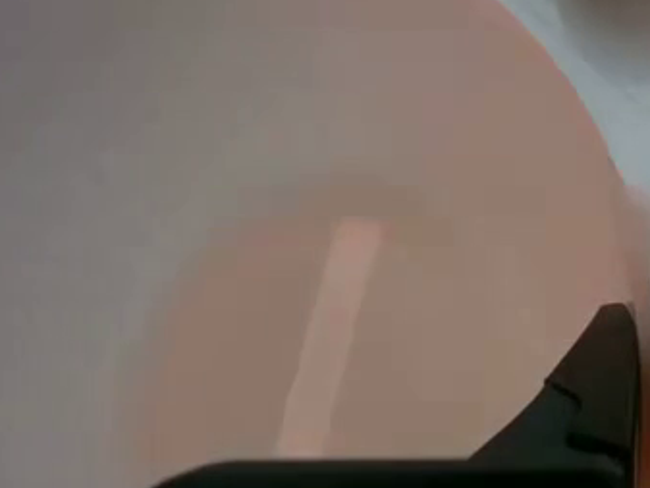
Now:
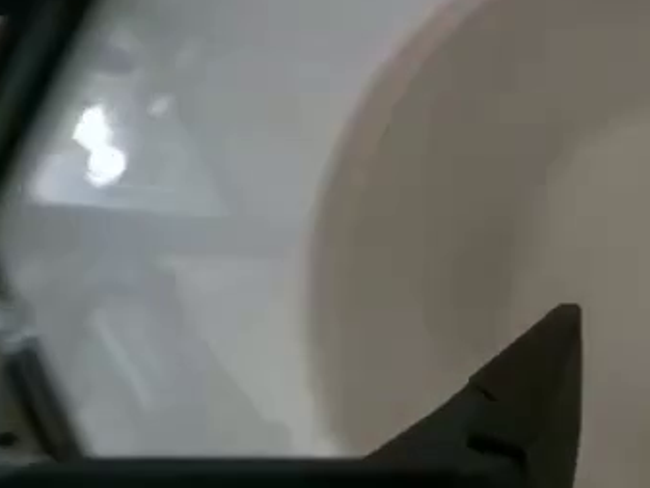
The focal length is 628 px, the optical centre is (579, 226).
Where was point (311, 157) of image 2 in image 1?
hidden
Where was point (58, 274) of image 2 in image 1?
out of view
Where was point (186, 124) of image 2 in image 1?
hidden
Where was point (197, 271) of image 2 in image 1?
hidden
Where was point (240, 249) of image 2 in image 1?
hidden
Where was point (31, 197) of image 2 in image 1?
out of view
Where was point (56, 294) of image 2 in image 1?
out of view
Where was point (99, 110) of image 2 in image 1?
hidden
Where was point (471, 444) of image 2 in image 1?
on the gripper
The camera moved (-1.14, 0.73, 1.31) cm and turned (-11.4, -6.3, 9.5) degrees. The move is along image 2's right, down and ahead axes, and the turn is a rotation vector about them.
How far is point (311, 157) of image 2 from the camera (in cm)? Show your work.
Same point in image 1: hidden, so can't triangulate
Depth ≈ 38.4 cm
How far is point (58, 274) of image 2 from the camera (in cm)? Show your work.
Same point in image 1: out of view, so can't triangulate
Depth ≈ 51.2 cm
